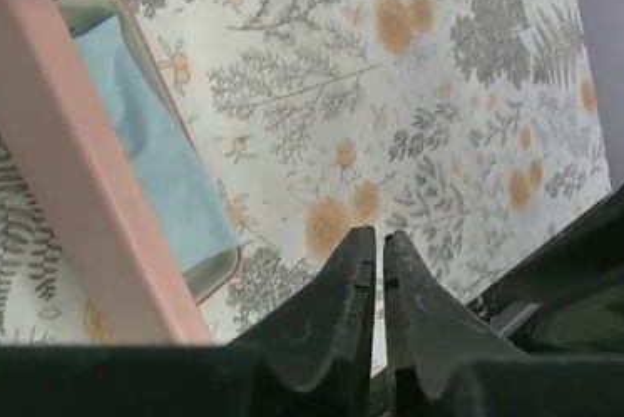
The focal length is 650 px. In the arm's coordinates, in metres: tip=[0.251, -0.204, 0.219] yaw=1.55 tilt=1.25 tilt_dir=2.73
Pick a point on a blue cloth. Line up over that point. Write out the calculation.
Blue cloth: at (176, 183)
Going straight down, the gripper lands at: (14, 260)
Gap right in the picture ≈ 0.071 m
Gap up in the picture ≈ 0.042 m
Picture right, in the arm's axes = (cos(yaw), sin(yaw)) = (cos(1.55), sin(1.55)) = (0.021, 1.000)
Picture up, in the arm's axes = (-sin(yaw), cos(yaw)) = (-1.000, 0.021)
Move = gap right · picture right + gap up · picture up = 0.071 · (0.021, 1.000) + 0.042 · (-1.000, 0.021) = (-0.041, 0.072) m
Target = tip + move = (0.251, -0.204) + (-0.041, 0.072) = (0.210, -0.132) m
Distance to move = √((-0.041)² + 0.072²) = 0.083 m
Lined up before moving (within 0.02 m)? 0.083 ≥ 0.02, so no
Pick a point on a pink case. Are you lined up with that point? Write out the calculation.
Pink case: at (24, 66)
Going straight down, the gripper lands at: (14, 260)
Gap right in the picture ≈ -0.032 m
Gap up in the picture ≈ 0.062 m
Picture right, in the arm's axes = (cos(yaw), sin(yaw)) = (cos(1.55), sin(1.55)) = (0.021, 1.000)
Picture up, in the arm's axes = (-sin(yaw), cos(yaw)) = (-1.000, 0.021)
Move = gap right · picture right + gap up · picture up = -0.032 · (0.021, 1.000) + 0.062 · (-1.000, 0.021) = (-0.063, -0.031) m
Target = tip + move = (0.251, -0.204) + (-0.063, -0.031) = (0.188, -0.235) m
Distance to move = √((-0.063)² + (-0.031)²) = 0.070 m
Lined up (within 0.02 m)? 0.070 ≥ 0.02, so no
